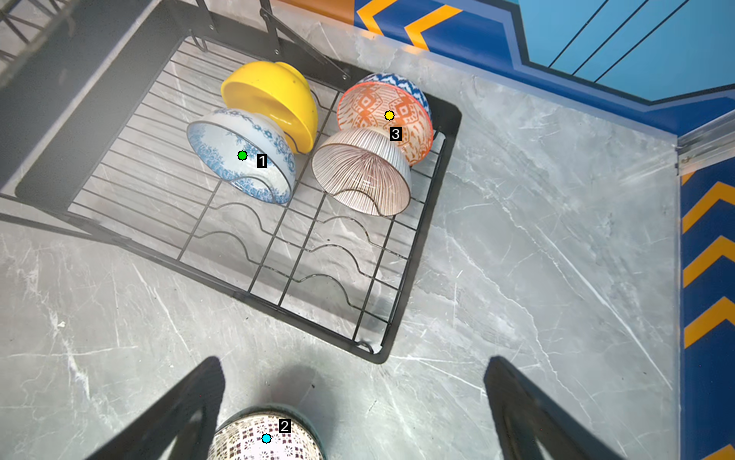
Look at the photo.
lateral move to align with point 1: Left: 142 mm
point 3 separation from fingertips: 309 mm
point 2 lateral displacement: Left: 77 mm
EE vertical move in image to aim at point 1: Up
